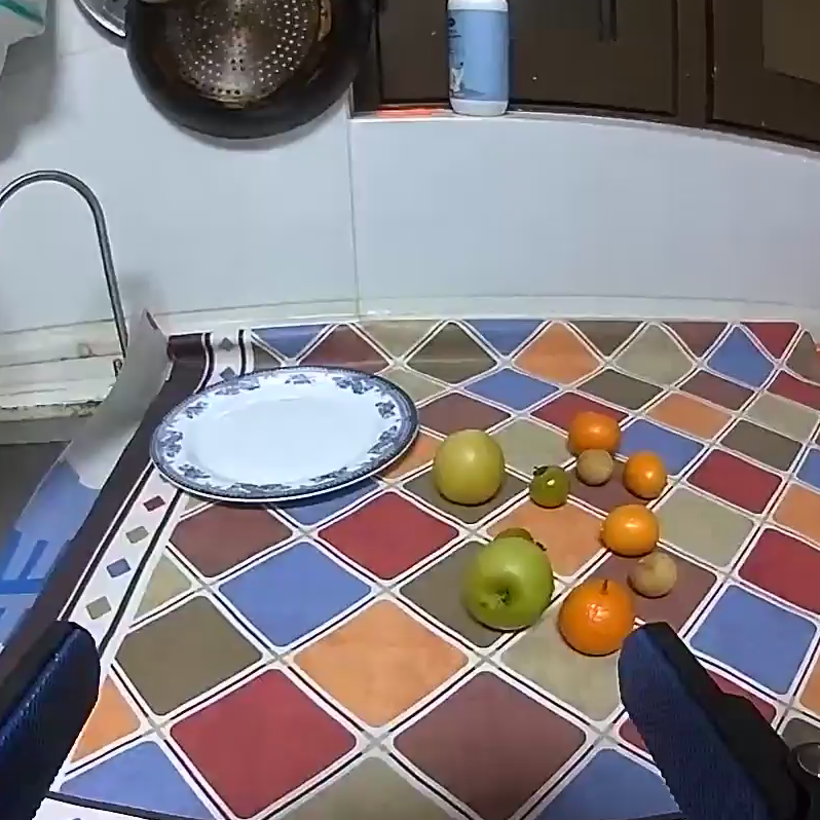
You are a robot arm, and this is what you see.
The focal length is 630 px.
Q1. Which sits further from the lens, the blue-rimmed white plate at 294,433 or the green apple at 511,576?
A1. blue-rimmed white plate

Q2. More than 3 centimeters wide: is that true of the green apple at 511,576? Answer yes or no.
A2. yes

